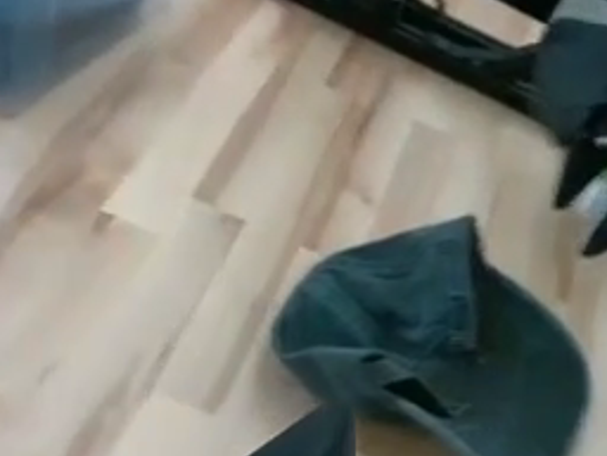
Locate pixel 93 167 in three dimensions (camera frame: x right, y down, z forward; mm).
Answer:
(-150, -42, 605)

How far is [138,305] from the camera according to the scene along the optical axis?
53.9 cm

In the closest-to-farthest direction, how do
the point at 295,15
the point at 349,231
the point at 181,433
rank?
the point at 181,433
the point at 349,231
the point at 295,15

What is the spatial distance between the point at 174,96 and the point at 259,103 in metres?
0.072

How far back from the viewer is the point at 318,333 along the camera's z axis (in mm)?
502

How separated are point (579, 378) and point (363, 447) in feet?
0.523

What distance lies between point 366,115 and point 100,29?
0.757 ft

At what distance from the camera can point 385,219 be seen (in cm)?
64.6

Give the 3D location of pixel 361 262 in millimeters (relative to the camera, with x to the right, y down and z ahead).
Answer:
(41, 24, 529)

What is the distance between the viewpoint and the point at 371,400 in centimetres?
48.2

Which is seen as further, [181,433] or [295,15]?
[295,15]

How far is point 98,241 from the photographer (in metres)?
0.564

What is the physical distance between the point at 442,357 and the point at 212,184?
233 millimetres

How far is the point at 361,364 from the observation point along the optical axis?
18.34 inches

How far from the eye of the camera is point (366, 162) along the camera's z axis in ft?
2.243

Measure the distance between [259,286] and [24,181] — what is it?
0.579ft

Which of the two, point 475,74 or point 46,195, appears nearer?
point 46,195

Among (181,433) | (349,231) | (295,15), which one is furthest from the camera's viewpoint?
(295,15)

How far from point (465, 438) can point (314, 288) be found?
13.9 cm

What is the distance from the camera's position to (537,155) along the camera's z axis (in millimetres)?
749

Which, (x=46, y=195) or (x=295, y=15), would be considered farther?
(x=295, y=15)

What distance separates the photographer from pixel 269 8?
0.783m

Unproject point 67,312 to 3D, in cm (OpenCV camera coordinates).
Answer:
(-14.8, 5.5, 52.2)
